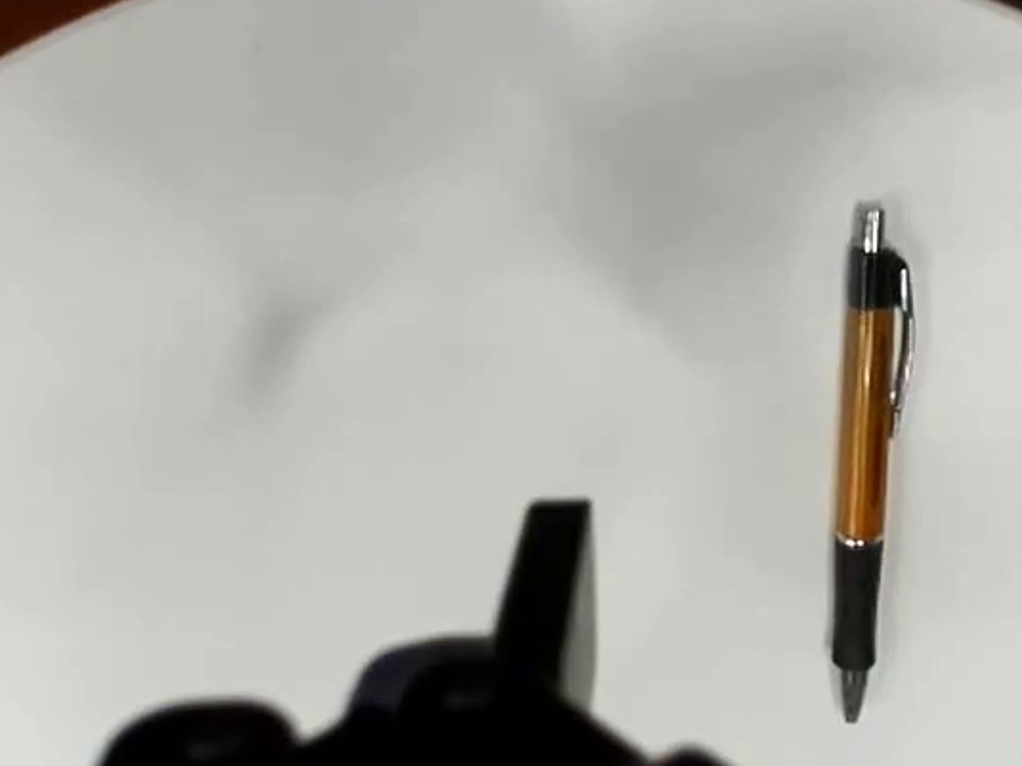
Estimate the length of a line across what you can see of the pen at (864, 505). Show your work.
True span ≈ 13.6 cm
Edges: (849, 721), (884, 235)
Apparent span = √((884 - 849)² + (721 - 235)²) = 487 px
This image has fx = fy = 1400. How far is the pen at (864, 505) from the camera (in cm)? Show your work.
Depth = focal length × true span / apparent span = 1400 × 13.6 / 487 = 39.1 cm
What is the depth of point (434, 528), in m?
0.370
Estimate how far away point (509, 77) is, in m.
0.352
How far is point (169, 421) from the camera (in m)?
0.363
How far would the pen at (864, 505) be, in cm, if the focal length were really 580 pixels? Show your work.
Depth = focal length × true span / apparent span = 580 × 13.6 / 487 = 16.2 cm
